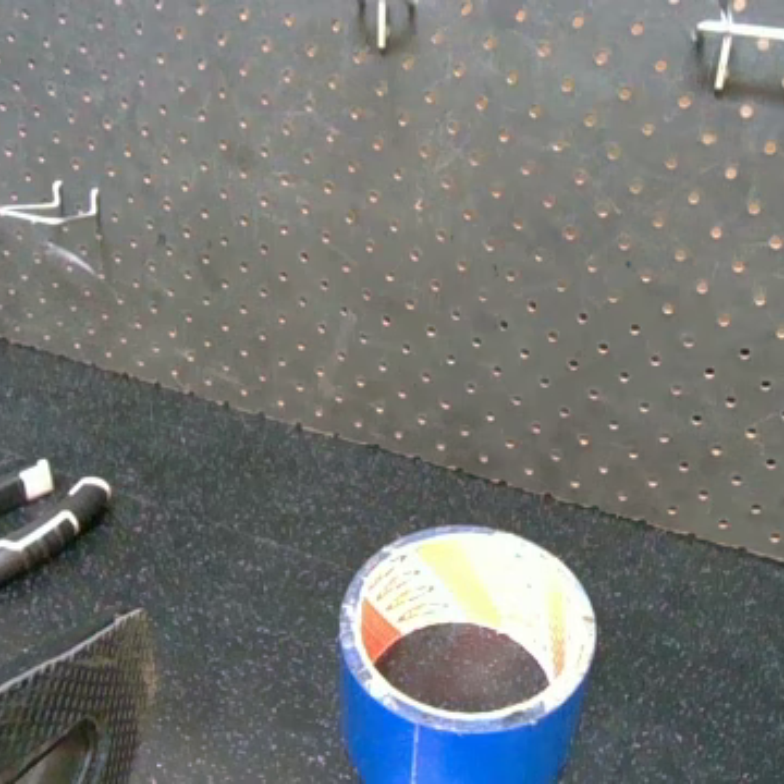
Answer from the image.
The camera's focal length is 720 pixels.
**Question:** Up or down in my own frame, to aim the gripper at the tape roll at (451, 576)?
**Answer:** down

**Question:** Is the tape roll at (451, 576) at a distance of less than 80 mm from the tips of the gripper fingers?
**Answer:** no

